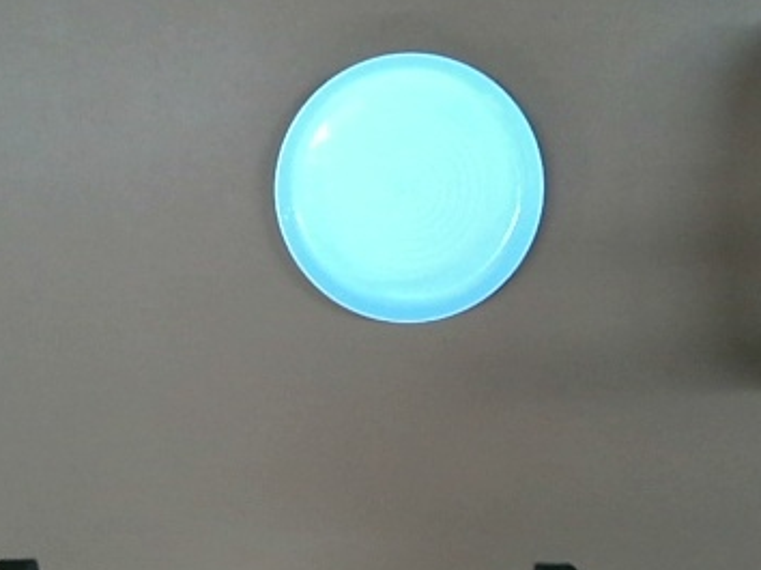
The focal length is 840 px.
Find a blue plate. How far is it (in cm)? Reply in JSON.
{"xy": [409, 183], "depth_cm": 58.8}
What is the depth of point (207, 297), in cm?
61.6
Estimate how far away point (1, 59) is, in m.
0.60
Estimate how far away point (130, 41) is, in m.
0.59
